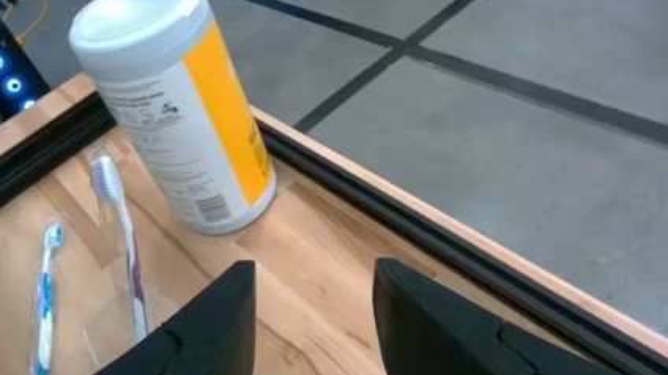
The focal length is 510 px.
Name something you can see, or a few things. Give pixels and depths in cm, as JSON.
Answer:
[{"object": "yellow label", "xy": [229, 109], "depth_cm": 40.6}, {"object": "table", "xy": [317, 345], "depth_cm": 39.0}]

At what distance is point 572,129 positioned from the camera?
163.2 cm

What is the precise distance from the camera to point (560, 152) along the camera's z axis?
62.34 inches

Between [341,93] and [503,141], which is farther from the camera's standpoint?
[341,93]

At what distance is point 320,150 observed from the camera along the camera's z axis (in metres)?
0.519

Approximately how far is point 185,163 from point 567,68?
171.3 cm

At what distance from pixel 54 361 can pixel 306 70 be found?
180.3cm

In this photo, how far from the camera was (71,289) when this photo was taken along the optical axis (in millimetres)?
473

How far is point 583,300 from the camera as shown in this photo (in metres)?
0.368

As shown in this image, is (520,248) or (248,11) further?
(248,11)

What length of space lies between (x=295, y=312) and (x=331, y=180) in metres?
0.133

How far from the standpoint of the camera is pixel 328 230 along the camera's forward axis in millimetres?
462

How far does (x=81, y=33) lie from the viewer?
351 millimetres

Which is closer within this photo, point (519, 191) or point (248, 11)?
point (519, 191)

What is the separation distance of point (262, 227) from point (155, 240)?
113 mm

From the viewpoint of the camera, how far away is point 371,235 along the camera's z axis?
0.451 m

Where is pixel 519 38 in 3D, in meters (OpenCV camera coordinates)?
(0.671, -0.545, 1.976)

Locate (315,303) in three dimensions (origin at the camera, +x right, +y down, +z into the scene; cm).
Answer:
(-1.6, 9.4, 41.6)
